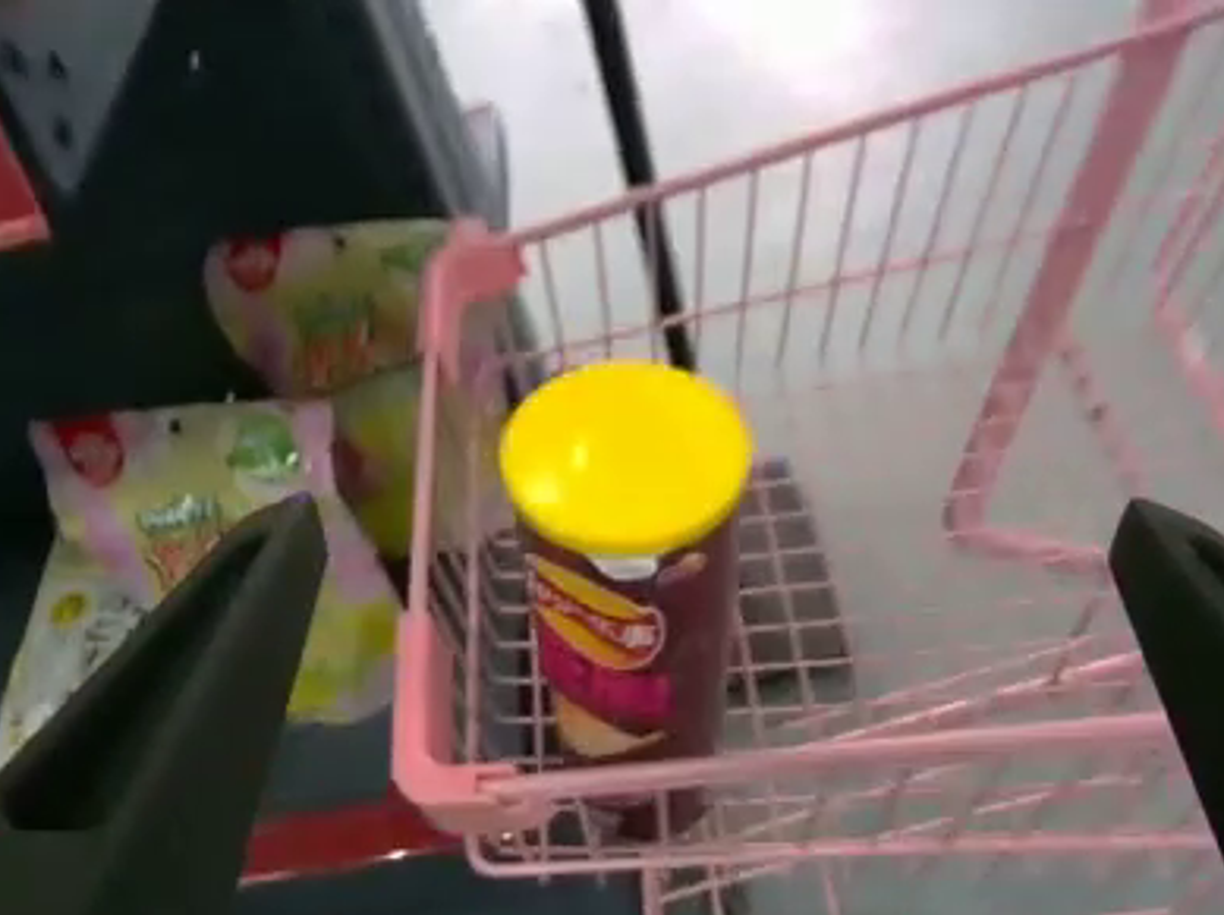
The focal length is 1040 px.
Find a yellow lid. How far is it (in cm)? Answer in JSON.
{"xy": [627, 435], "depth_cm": 28.6}
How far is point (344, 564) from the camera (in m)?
0.54
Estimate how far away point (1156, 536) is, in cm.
11.6
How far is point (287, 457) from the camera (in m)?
0.50
